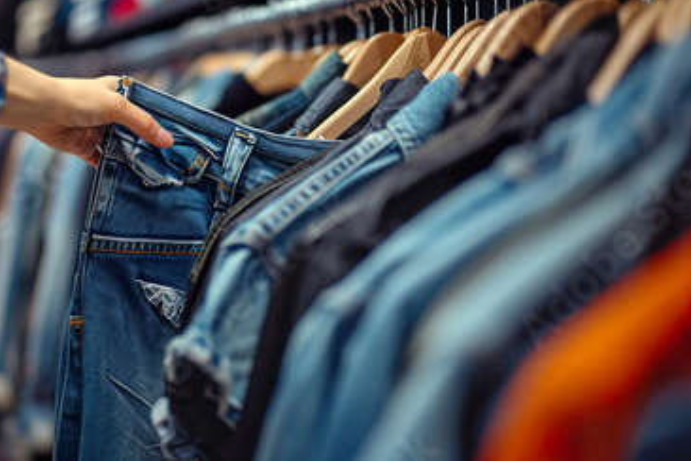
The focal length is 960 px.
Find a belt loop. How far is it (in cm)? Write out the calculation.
Position in the image: (233, 167)
Endpoints: (219, 212), (244, 133)
Size in the image = sqrt((244 - 219)**2 + (212 - 133)**2) = 83 px
Physical size ~ 6.5 cm
Distance = focal length * physical size / size in the image = 960 * 6.5 / 83 = 75.2 cm
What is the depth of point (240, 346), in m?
0.594
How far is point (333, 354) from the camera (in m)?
0.519
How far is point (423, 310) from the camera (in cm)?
49.9
